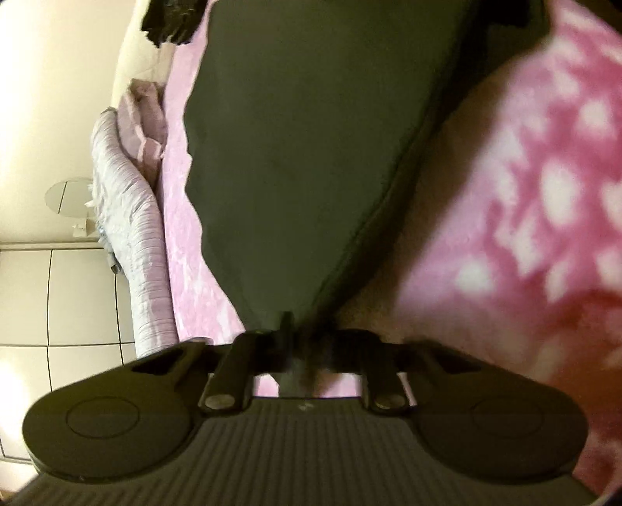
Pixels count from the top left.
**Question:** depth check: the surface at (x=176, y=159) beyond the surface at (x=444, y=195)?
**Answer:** yep

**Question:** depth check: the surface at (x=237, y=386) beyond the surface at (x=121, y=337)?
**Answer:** nope

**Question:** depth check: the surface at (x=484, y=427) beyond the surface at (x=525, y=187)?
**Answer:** nope

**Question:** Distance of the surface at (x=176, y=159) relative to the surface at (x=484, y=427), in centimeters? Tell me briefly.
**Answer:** The distance separating the surface at (x=484, y=427) and the surface at (x=176, y=159) is roughly 78.4 cm.

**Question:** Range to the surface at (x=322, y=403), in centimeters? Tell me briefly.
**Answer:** The surface at (x=322, y=403) appears at a camera distance of 6.2 cm.

